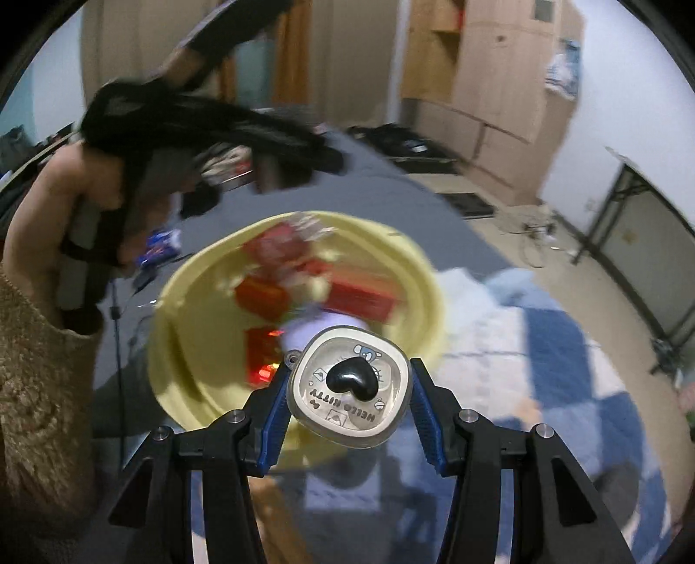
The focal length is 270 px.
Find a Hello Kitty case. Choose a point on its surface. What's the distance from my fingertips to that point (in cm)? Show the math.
Where the fingertips would meet: pixel (354, 368), depth: about 12.9 cm
Hello Kitty case: pixel (350, 388), depth: about 8.8 cm
Ahead = object depth - fingertip depth = 8.8 - 12.9 = -4.1 cm
Right of the fingertips: about -0.2 cm
Down from the fingertips: about -0.4 cm
Straight-line distance = sqrt(ahead^2 + right^2 + down^2) = sqrt((-4.1)^2 + (-0.2)^2 + (-0.4)^2) = 4.1 cm
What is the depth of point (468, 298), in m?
0.272
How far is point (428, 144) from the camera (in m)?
1.585
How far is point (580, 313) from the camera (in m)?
0.870
